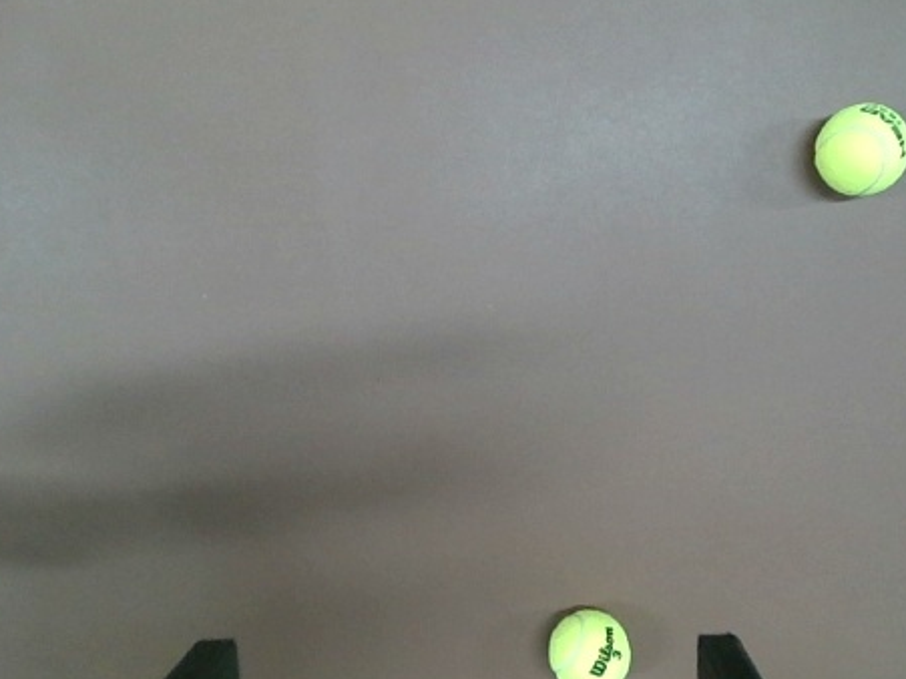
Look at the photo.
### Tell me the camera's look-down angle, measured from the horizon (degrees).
80

